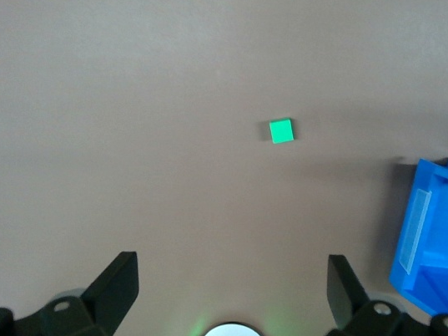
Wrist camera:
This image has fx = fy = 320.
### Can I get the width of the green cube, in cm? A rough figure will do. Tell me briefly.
Around 4 centimetres, I'd say.

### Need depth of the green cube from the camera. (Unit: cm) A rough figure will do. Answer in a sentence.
Its depth is about 56 centimetres.

